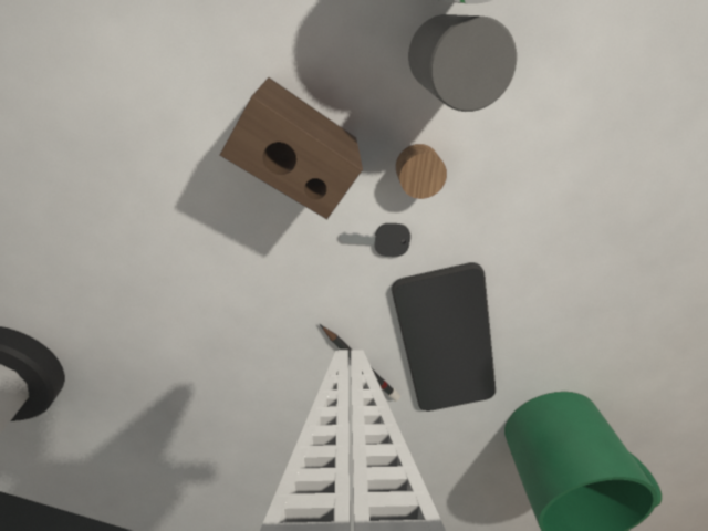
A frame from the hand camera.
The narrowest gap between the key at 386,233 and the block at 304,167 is 0.040 m.
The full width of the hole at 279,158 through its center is 0.017 m.
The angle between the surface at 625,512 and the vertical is 0 degrees.
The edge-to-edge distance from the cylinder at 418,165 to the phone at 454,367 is 0.068 m.
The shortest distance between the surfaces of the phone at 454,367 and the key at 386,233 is 0.020 m.
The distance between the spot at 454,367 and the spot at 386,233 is 0.142 m.
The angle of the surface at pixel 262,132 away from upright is 90 degrees.
